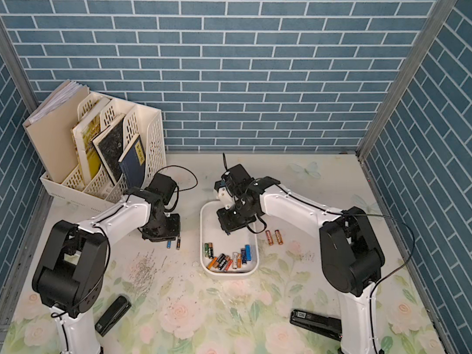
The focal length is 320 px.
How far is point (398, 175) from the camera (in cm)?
106.7
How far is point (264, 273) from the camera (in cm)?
93.2
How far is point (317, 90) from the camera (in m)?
1.06
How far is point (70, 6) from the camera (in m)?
0.86
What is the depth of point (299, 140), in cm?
123.1
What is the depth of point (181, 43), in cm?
94.0
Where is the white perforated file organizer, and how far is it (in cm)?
(119, 142), 101.9 cm
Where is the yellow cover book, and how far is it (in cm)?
(88, 158), 99.6 cm
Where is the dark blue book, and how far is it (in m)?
(134, 161), 1.042 m
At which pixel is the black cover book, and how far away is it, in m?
(109, 144), 0.993 m
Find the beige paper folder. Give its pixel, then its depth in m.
(50, 125), 0.906 m
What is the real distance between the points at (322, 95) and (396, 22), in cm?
27.2
